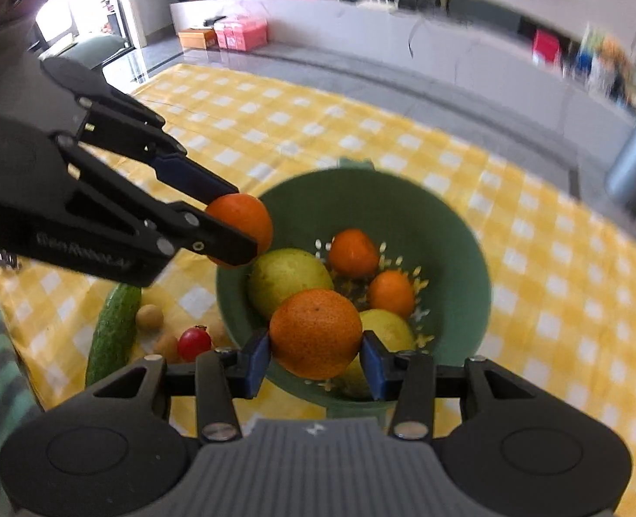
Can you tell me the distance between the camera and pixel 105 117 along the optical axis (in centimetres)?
11.8

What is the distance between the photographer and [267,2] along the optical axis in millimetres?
1480

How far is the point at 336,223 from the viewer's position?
1.006 feet

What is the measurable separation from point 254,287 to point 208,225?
117mm

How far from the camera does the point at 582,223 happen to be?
0.351 metres

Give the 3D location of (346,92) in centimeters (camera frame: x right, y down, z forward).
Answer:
(12.8, -73.5, 130.5)

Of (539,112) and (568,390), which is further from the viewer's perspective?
(539,112)

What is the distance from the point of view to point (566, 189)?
39.19 inches

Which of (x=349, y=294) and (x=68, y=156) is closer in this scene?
(x=68, y=156)

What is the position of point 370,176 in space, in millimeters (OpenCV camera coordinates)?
(46, -71, 275)

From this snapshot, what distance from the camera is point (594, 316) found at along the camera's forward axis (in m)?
0.272

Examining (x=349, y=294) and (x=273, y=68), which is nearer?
(x=349, y=294)

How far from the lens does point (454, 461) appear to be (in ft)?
0.142

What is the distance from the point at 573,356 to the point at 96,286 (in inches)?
20.33

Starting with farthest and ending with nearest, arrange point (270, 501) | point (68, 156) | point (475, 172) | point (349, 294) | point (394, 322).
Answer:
point (475, 172) → point (349, 294) → point (394, 322) → point (68, 156) → point (270, 501)

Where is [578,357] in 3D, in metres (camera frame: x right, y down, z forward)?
(0.275, 0.103, 0.249)

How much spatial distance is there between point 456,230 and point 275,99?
39.0 cm

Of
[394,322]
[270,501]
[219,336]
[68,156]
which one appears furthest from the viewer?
[219,336]

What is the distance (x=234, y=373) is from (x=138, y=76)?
91.24 inches

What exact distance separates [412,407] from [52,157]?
0.420 feet

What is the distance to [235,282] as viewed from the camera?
237 mm

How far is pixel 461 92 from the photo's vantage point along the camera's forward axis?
4.424ft

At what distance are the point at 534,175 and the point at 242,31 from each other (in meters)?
1.692
